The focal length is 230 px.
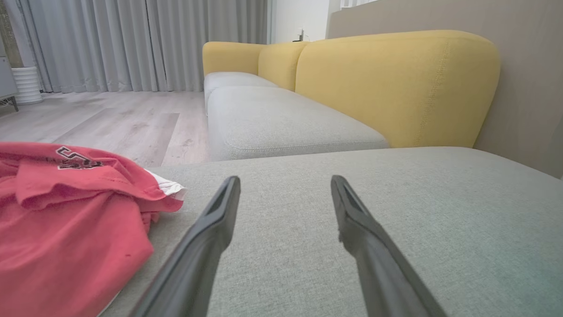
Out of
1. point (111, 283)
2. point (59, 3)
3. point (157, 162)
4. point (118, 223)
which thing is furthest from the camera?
point (59, 3)

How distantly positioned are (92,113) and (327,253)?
2595 millimetres

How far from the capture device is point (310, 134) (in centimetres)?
68.6

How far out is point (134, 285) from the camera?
0.186 metres

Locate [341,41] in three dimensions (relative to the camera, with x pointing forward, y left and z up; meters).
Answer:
(1.161, -0.303, 0.591)

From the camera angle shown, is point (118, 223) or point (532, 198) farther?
point (532, 198)

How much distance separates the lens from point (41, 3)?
251.2cm

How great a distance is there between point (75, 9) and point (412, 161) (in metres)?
3.916

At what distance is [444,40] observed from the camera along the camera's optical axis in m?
0.656

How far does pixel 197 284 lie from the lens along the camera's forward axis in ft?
0.200

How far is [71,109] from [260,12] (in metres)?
2.626

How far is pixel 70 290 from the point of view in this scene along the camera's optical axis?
0.477 feet

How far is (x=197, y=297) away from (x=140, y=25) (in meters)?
3.788

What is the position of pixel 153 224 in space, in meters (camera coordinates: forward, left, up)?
(0.252, 0.143, -0.074)

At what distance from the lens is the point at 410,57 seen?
2.391 ft

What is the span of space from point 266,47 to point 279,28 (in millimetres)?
533

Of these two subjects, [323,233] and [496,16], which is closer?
[323,233]

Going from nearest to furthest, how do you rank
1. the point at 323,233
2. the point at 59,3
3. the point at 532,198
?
the point at 323,233 < the point at 532,198 < the point at 59,3

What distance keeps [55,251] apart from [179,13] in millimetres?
3663

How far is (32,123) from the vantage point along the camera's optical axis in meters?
1.712

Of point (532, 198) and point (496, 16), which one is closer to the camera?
point (532, 198)

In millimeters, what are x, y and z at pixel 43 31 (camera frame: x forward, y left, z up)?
(2609, 2823, 1515)

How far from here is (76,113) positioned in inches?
80.89
